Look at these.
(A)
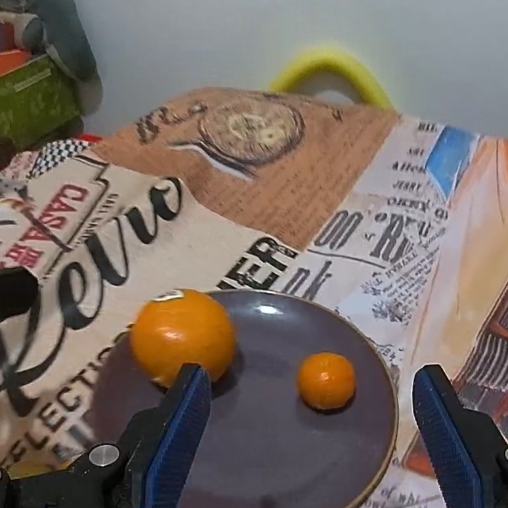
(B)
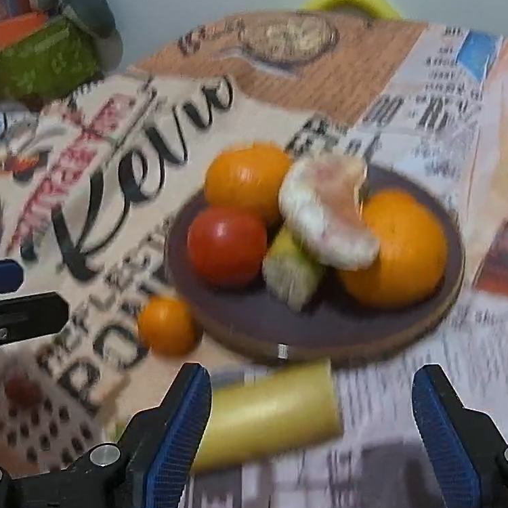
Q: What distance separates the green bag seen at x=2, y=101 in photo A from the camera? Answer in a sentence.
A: The green bag seen at x=2, y=101 in photo A sits 103.3 centimetres from the camera.
